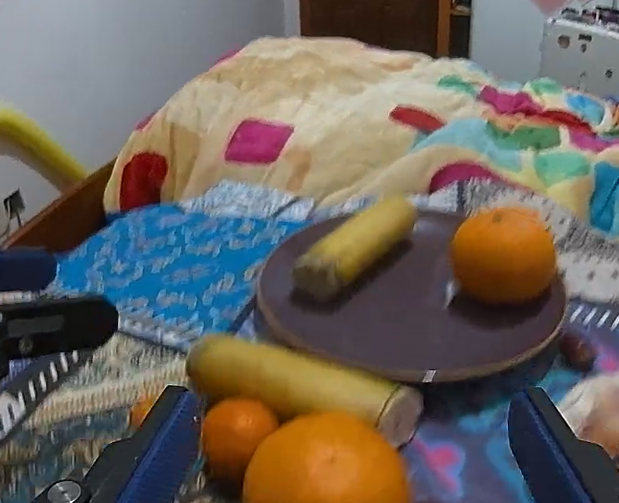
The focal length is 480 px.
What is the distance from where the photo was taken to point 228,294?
0.330 m

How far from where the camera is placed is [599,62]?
138.4cm

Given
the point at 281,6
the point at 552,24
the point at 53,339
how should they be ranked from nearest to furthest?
the point at 53,339
the point at 552,24
the point at 281,6

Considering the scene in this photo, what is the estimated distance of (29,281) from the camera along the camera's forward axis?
18.4 cm

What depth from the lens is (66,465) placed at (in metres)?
0.208

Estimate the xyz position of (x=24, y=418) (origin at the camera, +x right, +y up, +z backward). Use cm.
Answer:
(-16.8, -9.4, -23.4)

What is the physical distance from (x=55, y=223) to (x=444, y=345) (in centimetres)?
64.6

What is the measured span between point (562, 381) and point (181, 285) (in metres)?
0.260

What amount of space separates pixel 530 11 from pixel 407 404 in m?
2.051

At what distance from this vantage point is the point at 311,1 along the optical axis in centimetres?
261.3

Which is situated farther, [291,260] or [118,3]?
[118,3]

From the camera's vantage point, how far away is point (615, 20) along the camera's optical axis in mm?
1385

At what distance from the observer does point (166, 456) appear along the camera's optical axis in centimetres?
9.2

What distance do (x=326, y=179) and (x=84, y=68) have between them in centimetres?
122.6

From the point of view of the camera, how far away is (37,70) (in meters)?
1.215

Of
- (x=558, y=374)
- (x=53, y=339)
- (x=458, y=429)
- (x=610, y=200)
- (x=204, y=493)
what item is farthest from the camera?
(x=610, y=200)

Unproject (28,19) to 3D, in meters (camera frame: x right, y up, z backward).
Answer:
(-0.835, 0.683, -1.128)

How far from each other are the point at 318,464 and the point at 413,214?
22.5 centimetres

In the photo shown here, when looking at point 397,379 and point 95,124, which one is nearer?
point 397,379

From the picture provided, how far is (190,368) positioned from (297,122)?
1.694 feet

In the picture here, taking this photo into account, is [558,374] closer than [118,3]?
Yes

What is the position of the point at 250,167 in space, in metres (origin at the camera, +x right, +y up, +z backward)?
(-0.080, 0.112, -0.642)

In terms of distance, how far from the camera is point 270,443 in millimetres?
172
